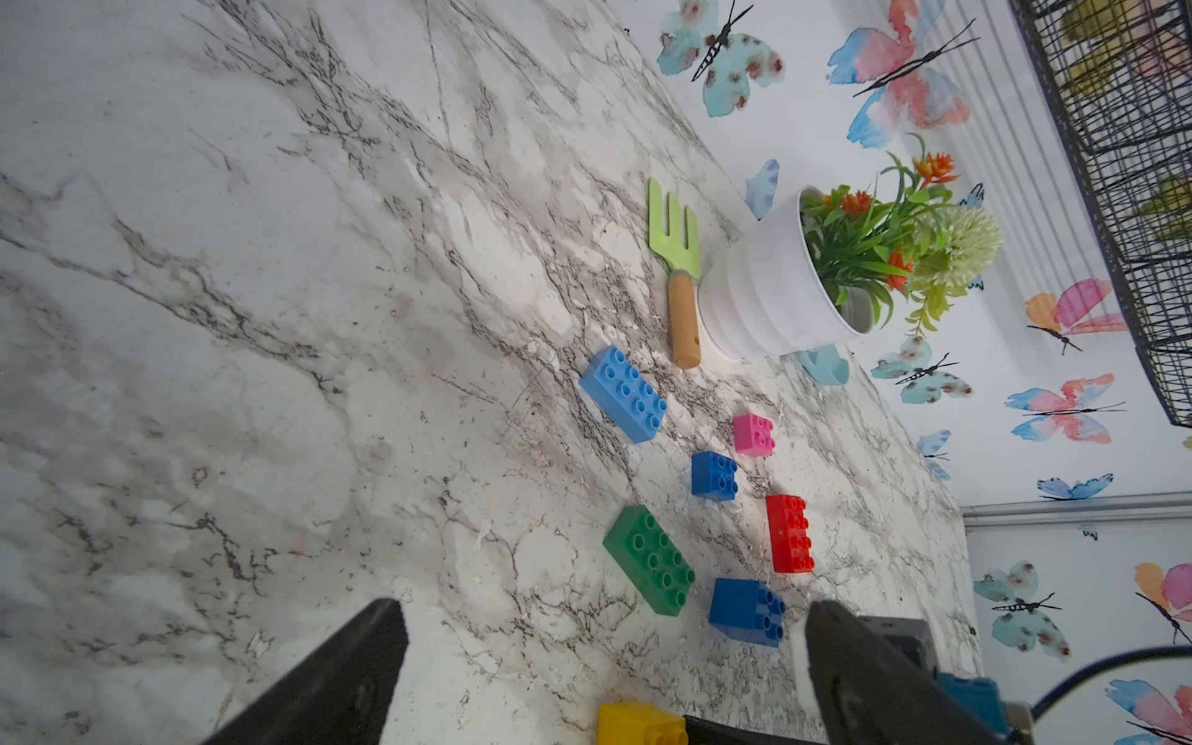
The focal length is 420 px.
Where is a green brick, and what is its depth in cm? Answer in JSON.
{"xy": [639, 544], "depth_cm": 26.3}
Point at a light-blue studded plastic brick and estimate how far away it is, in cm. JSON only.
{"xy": [626, 397], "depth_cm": 29.1}
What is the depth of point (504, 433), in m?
0.249
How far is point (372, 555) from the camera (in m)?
0.193
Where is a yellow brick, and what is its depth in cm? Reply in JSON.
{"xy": [635, 722], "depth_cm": 21.5}
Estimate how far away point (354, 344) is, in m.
0.212
